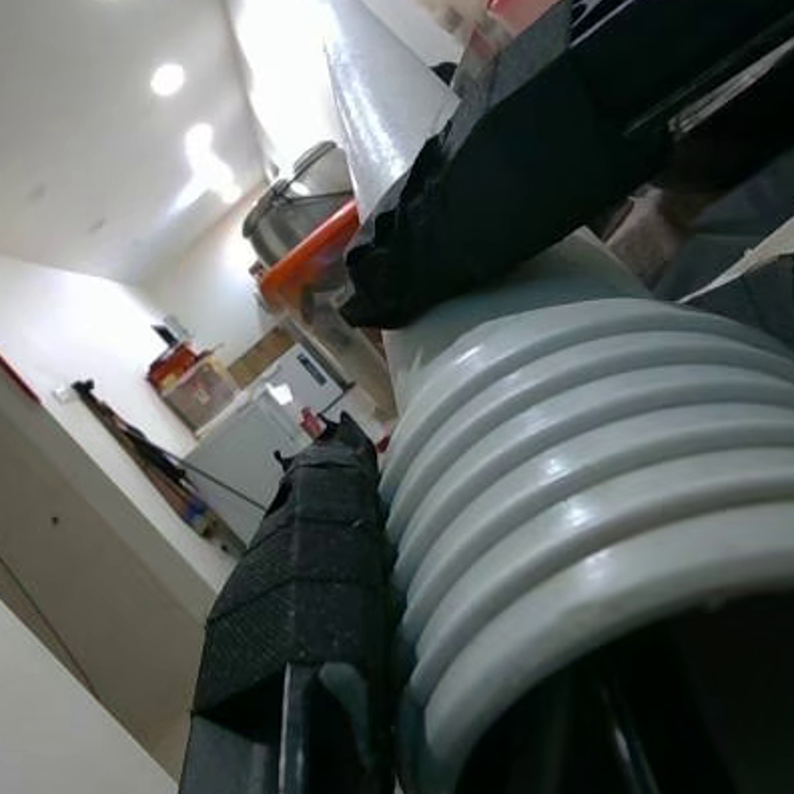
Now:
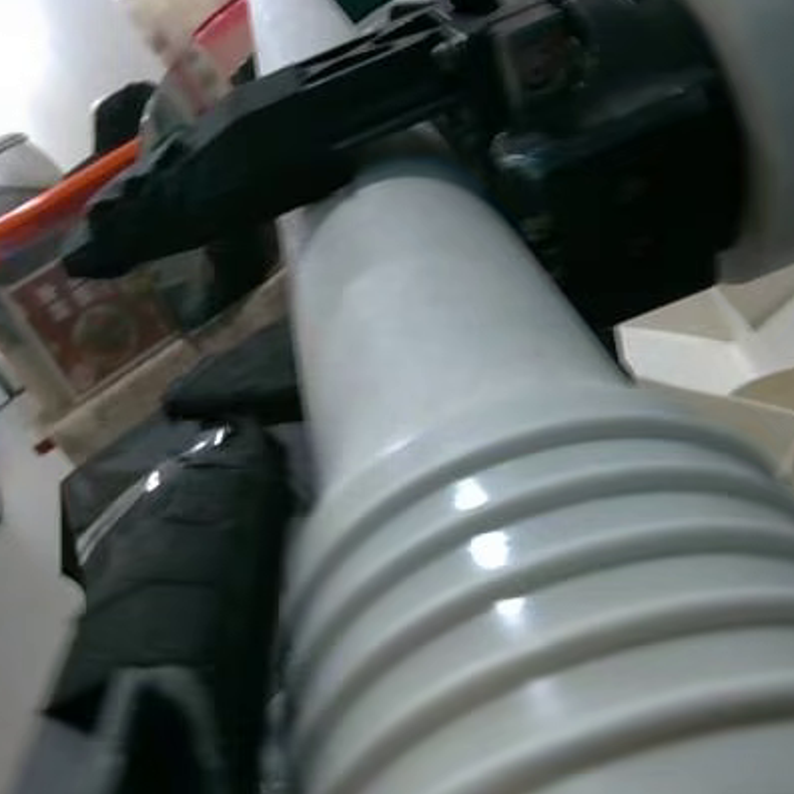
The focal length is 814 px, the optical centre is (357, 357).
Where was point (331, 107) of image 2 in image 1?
moved
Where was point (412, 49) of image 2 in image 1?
moved
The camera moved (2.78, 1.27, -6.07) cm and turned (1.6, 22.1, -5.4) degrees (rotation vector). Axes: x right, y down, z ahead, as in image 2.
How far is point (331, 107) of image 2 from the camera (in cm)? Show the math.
Match in image 1: it moved, so can't triangulate
Estimated depth ≈ 13.2 cm
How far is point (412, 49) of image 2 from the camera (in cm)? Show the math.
Match in image 1: it moved, so can't triangulate
Estimated depth ≈ 13.0 cm
